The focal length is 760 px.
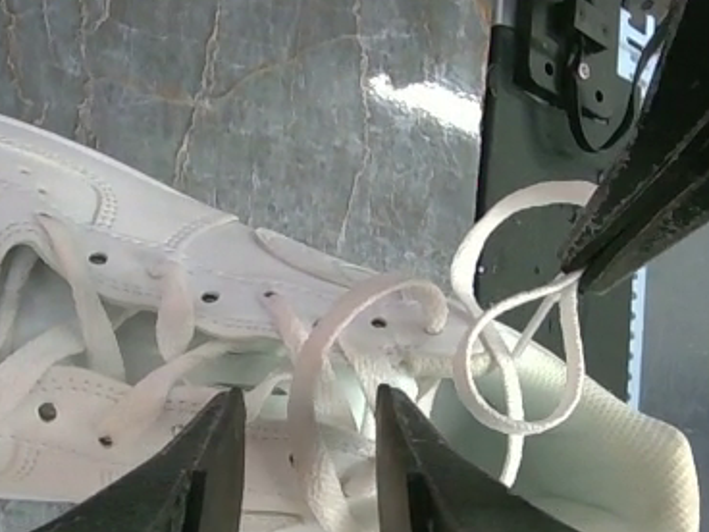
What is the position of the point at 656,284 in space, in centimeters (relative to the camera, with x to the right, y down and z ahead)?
(16.6, 1.0, 42.5)

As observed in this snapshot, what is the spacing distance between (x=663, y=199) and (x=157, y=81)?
0.586 ft

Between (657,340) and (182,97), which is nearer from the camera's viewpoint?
(182,97)

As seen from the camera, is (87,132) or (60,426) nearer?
(60,426)

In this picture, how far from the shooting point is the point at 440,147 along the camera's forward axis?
33.3cm

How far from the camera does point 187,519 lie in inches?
3.33

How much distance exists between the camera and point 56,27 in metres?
0.233

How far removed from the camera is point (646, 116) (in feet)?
0.379

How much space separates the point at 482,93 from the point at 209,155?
0.147 m

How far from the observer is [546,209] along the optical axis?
37.1 cm

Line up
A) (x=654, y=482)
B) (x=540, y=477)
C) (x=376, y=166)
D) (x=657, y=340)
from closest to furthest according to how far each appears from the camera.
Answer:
(x=654, y=482) → (x=540, y=477) → (x=376, y=166) → (x=657, y=340)

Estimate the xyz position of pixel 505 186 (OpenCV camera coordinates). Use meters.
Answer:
(0.069, -0.036, 0.354)

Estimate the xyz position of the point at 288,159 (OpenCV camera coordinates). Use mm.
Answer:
(-25, -39, 282)

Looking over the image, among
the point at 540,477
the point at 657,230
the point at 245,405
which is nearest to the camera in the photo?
the point at 657,230

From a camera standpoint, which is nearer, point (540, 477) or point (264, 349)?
point (264, 349)

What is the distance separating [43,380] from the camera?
0.147m

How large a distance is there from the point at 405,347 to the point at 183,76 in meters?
0.139

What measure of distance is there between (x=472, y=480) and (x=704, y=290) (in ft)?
1.326

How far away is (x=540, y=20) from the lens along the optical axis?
36.8 centimetres

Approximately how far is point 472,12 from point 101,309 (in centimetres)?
25.7

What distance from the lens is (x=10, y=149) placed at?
0.572 feet

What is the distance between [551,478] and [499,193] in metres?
0.148

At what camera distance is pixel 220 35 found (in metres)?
0.269
